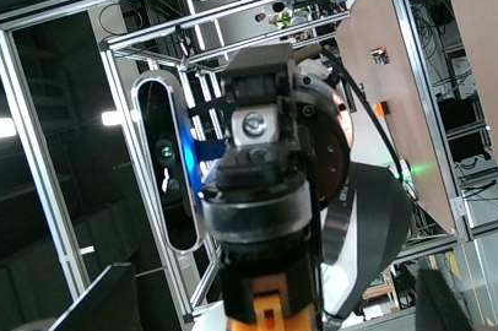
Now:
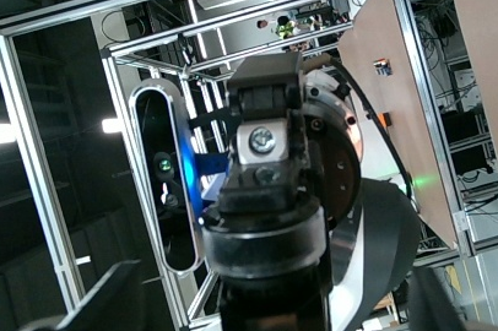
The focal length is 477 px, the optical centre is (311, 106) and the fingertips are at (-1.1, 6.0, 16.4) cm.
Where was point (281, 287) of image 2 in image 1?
[272, 251]
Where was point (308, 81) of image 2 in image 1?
[301, 70]
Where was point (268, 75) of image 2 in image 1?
[259, 65]
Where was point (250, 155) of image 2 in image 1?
[244, 137]
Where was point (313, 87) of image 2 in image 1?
[305, 76]
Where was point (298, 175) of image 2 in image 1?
[288, 156]
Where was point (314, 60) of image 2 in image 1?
[306, 50]
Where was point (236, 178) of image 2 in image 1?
[231, 158]
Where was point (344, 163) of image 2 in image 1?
[334, 147]
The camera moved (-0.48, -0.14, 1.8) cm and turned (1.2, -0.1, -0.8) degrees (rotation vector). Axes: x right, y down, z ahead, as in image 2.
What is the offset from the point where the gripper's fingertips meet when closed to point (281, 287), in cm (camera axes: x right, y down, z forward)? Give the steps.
Same point in image 1: (272, 251)
Lens distortion: small
Corrected for the turn = (272, 251) rotated by (-1.2, 0.1, 0.8) degrees = (270, 261)
Shift in y = 261 - 287 = -26 px
Pixels from centre = 261 - 106 = 155 px
Depth = (focal length · move down - pixels from centre · move ahead) / shift = (477 · (-0.14) - 155 · 1.8) / (-26) = (-66.78 - 279) / (-26) = -345.78 / (-26) = 13.3 cm
Right of the camera = (x - centre x) · depth / focal length = (281 - 311) · 13.3 / 477 = -0.8 cm
Down from the camera = (y - centre y) · depth / focal length = (287 - 106) · 13.3 / 477 = 5.0 cm
Offset = (right, down, depth) - fingertips = (-0.8, 5.0, 13.3) - (-1.1, 6.0, 16.4) = (0.3, -1.0, -3.1) cm
If I closed now, would that point be between the fingertips? maybe
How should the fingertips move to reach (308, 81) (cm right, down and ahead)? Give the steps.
Same point in image 1: (301, 70)
Lens distortion: small
Corrected for the turn = (301, 70) rotated by (-1.2, 0.1, 0.8) degrees = (302, 80)
Shift in x = 302 - 308 = -6 px, too small to triangulate
Depth ≈ 31.2 cm
Right of the camera = (x - centre x) · depth / focal length = (308 - 311) · 31.2 / 477 = -0.2 cm
Down from the camera = (y - centre y) · depth / focal length = (81 - 106) · 31.2 / 477 = -1.6 cm
Offset = (right, down, depth) - fingertips = (-0.2, -1.6, 31.2) - (-1.1, 6.0, 16.4) = (0.9, -7.6, 14.8) cm
If I closed now, would that point be between the fingertips? no
